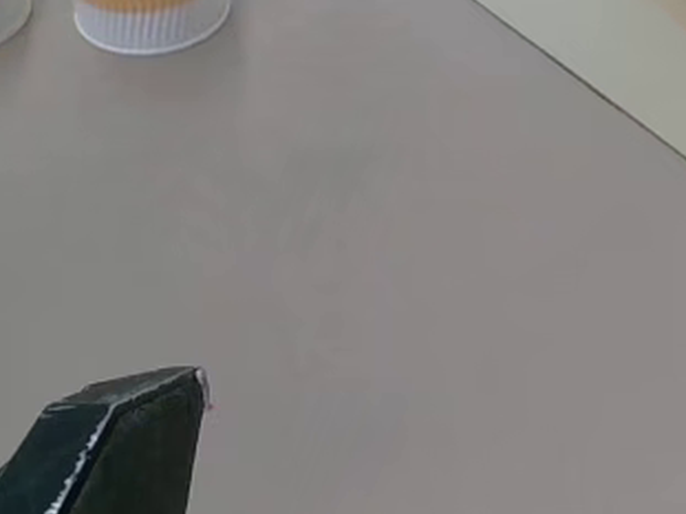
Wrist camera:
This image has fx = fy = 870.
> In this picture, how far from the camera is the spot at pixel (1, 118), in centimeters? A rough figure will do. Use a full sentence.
In camera coordinates, the spot at pixel (1, 118) has a depth of 38 centimeters.
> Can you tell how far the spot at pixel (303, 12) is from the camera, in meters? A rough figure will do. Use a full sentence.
The z-distance from the camera to the spot at pixel (303, 12) is 0.43 meters.
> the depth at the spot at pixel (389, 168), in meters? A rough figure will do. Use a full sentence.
Relative to the camera, the spot at pixel (389, 168) sits at a depth of 0.35 meters.
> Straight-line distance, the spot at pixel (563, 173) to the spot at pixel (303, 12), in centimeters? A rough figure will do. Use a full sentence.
Taking depth into account, the spot at pixel (563, 173) and the spot at pixel (303, 12) are 16 centimeters apart.
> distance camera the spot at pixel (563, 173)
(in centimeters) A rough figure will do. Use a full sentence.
The estimated depth of the spot at pixel (563, 173) from the camera is 35 centimeters.
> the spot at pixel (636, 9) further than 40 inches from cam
no
